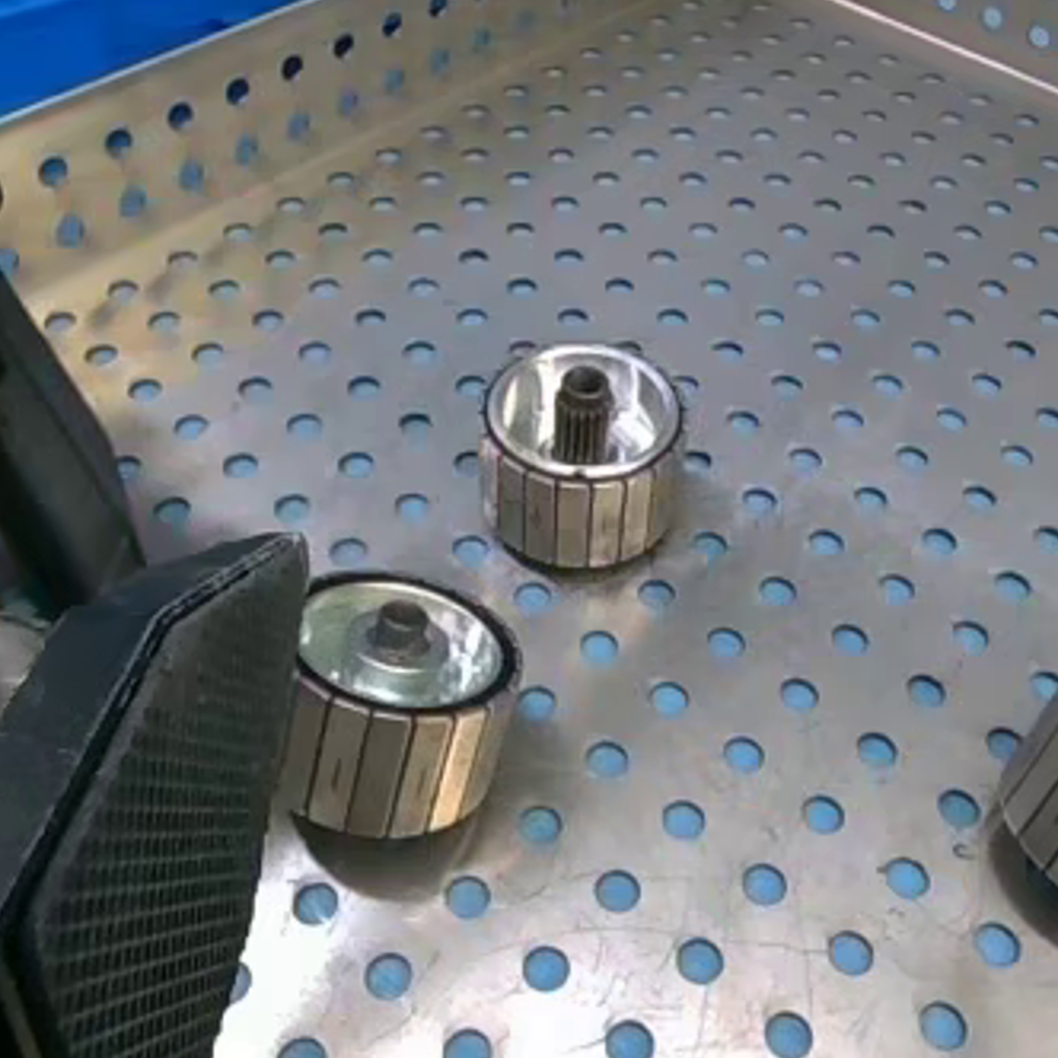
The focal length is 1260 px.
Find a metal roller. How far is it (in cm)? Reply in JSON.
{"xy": [409, 673], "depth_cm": 17.0}
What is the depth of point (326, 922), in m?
0.173
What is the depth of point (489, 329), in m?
0.259
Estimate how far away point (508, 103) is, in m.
0.322
